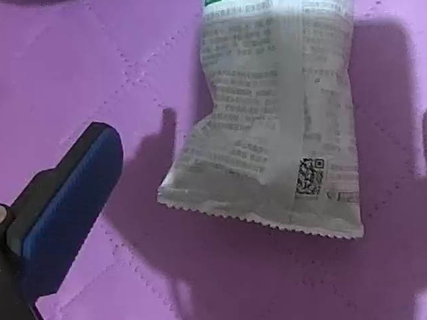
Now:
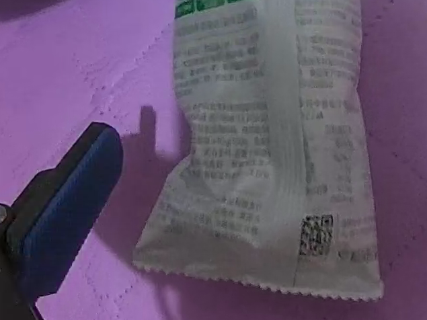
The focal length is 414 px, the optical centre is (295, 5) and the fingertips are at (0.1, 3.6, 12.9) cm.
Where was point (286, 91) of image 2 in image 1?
[292, 63]
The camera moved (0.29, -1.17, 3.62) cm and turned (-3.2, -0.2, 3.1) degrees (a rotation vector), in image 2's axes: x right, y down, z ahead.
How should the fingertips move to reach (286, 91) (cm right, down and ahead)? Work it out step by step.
In image 1: (292, 63)
Lens distortion: small
Corrected for the turn = (292, 63) rotated by (3.2, 0.2, -3.1) degrees = (296, 40)
Shift in y = 40 - 91 = -51 px
Pixels from centre = 40 - 5 = 35 px
Depth = (focal length × move down - pixels from centre × move ahead) / shift = (414 × (-1.17) - 35 × 3.62) / (-51) = (-484.38 - 126.7) / (-51) = -611.08 / (-51) = 12.0 cm
Right of the camera = (x - centre x) × depth / focal length = (286 - 295) × 12.0 / 414 = -0.3 cm
Down from the camera = (y - centre y) × depth / focal length = (91 - 5) × 12.0 / 414 = 2.5 cm
From the fingertips = (right, down, depth) - fingertips = (-0.3, 2.5, 12.0) - (0.1, 3.6, 12.9) = (-0.4, -1.1, -0.9) cm
If I closed now, would that point be between the fingertips? maybe
